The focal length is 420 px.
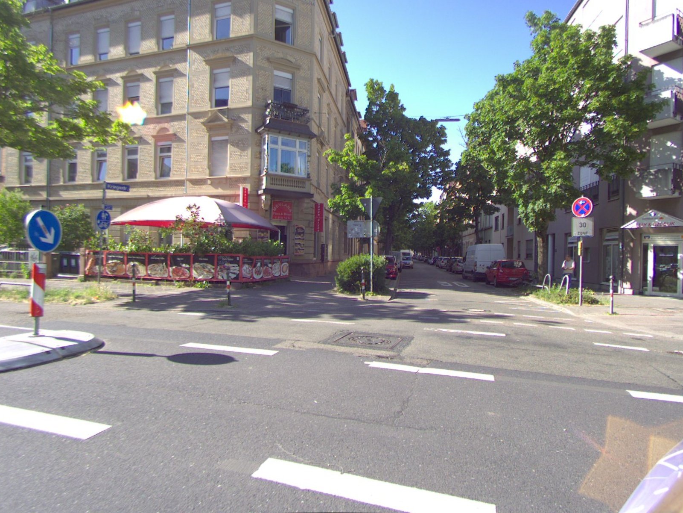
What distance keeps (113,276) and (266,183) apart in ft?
27.0

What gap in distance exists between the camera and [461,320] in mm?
9480

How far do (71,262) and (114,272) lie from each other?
5.37 meters

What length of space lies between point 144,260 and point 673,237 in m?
21.2

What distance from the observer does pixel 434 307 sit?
1195 centimetres

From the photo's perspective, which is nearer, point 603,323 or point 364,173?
point 603,323

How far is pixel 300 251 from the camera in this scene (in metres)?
23.3

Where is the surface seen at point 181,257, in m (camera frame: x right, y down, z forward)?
(-6.27, 0.04, 16.39)

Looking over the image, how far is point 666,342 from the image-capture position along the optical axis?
778 cm

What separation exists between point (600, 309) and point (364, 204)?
25.7 feet

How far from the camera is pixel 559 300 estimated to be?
14066mm

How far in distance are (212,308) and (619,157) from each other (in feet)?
46.1

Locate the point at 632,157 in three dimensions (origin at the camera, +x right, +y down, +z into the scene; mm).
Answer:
(10596, -3443, 15632)

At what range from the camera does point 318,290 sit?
15.5m

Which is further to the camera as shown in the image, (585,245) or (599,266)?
(585,245)

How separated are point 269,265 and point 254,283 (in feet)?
4.54

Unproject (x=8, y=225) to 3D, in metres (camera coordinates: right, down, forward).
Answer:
(-16.92, -1.50, 21.12)

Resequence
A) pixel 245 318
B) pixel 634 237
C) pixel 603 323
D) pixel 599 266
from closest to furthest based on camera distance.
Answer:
pixel 245 318 < pixel 603 323 < pixel 634 237 < pixel 599 266

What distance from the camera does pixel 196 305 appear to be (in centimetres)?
1105

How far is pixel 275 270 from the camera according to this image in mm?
18872

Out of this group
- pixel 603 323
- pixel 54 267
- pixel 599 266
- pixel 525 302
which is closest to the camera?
pixel 603 323

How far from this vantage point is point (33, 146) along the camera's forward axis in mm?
13074
